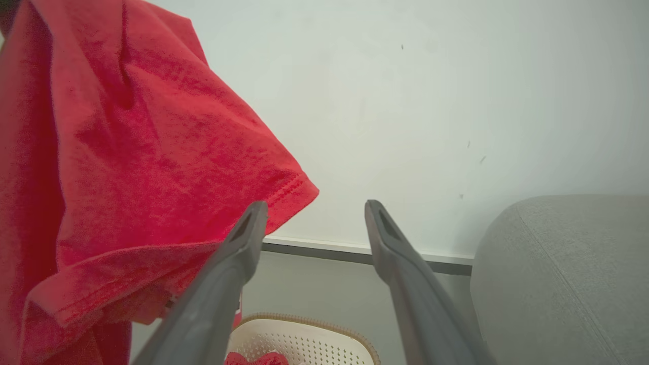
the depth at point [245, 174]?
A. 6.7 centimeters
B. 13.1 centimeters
B.
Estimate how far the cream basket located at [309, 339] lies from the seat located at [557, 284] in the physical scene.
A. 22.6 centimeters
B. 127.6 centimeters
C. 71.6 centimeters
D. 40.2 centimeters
D.
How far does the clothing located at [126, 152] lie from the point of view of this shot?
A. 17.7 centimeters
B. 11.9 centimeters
B.
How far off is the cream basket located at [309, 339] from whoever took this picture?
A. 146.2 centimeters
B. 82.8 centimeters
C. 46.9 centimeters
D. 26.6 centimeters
C.
